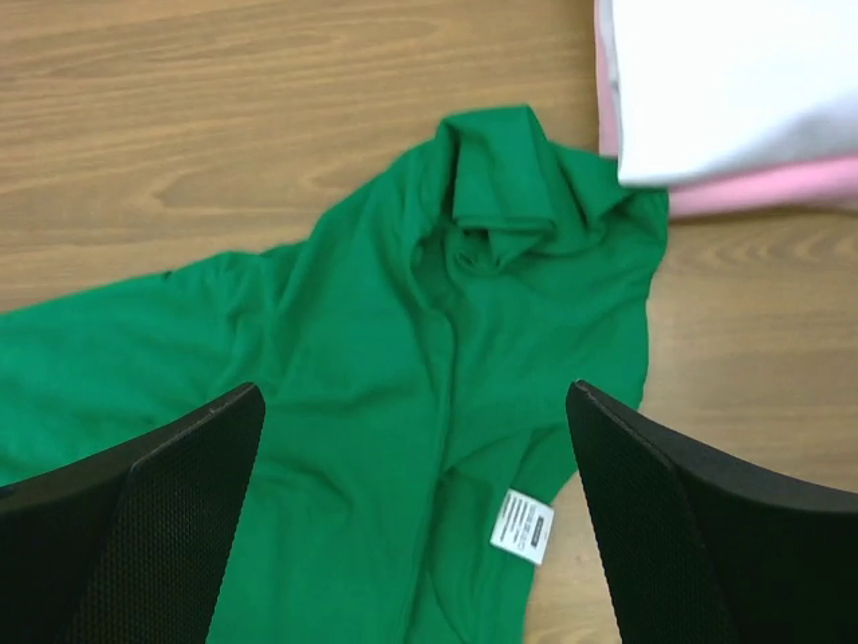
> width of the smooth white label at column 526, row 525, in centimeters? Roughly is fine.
The width across the smooth white label at column 526, row 525 works out to 3 centimeters.
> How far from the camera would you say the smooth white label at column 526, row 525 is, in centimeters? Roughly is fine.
In camera coordinates, the smooth white label at column 526, row 525 has a depth of 29 centimeters.
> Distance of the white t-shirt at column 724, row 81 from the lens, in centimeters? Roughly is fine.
The white t-shirt at column 724, row 81 appears at a camera distance of 24 centimeters.
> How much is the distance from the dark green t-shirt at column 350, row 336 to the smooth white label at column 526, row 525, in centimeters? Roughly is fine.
As the crow flies, the dark green t-shirt at column 350, row 336 to the smooth white label at column 526, row 525 is 14 centimeters.
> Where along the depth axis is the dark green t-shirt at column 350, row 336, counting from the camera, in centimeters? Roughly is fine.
The depth of the dark green t-shirt at column 350, row 336 is 30 centimeters.
